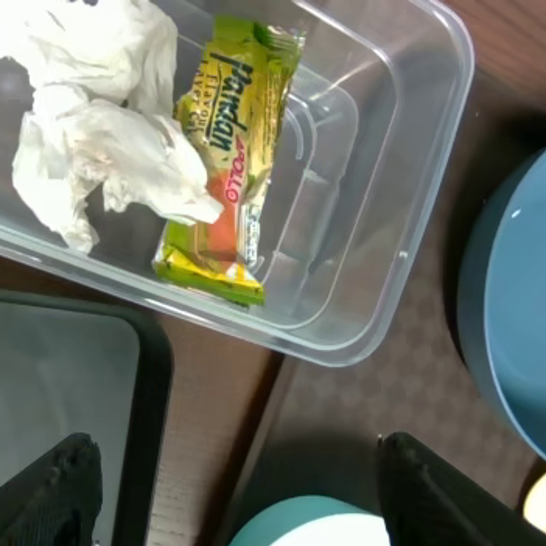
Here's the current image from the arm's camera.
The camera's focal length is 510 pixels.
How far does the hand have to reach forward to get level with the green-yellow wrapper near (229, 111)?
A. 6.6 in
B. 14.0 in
A.

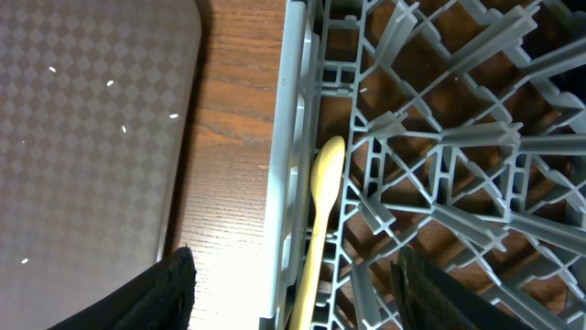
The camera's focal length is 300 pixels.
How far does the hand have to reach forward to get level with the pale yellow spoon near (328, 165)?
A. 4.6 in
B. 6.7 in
A.

